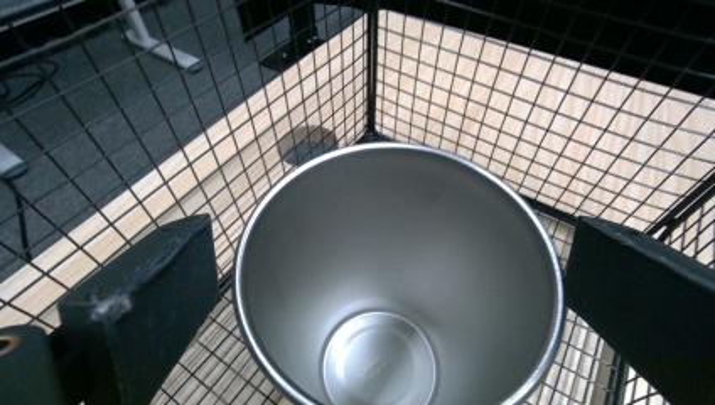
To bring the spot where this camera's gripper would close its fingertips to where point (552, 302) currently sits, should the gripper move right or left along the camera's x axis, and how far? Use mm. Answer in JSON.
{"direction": "right", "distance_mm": 33}

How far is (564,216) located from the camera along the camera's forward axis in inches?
9.62

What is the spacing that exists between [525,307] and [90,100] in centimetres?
178.7

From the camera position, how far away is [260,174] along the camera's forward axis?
0.28 meters

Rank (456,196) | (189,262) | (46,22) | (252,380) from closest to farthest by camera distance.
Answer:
1. (189,262)
2. (456,196)
3. (252,380)
4. (46,22)

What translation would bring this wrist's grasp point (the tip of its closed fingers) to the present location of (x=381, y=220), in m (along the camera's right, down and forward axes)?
(-0.001, 0.000, 0.028)

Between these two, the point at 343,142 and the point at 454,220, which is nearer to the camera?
the point at 454,220

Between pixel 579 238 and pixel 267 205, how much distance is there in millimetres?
81

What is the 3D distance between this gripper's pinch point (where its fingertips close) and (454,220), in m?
0.03

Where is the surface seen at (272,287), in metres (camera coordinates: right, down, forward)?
(-0.026, 0.027, 0.113)

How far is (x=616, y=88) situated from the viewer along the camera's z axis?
13.80 inches

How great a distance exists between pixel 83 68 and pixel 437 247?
6.534 ft

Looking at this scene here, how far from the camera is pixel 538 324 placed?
89 millimetres

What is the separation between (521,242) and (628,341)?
0.04 m

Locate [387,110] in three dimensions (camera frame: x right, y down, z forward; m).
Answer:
(0.029, -0.083, 0.334)

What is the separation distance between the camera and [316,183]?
0.12 meters

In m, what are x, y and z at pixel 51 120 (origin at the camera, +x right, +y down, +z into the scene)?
(-1.146, -0.306, 1.363)

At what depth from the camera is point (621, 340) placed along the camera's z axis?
0.07 metres

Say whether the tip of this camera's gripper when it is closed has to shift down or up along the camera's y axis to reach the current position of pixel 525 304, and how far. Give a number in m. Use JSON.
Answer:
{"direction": "down", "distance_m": 0.023}

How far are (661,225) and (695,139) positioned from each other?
159 millimetres

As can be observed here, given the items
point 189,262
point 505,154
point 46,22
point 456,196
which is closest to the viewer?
point 189,262

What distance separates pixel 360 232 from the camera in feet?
0.46

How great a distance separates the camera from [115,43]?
5.639 feet

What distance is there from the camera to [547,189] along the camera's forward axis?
27.0 cm

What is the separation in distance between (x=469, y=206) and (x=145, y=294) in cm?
9.7

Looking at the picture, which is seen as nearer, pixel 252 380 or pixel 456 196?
pixel 456 196

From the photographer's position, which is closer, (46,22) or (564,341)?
(564,341)
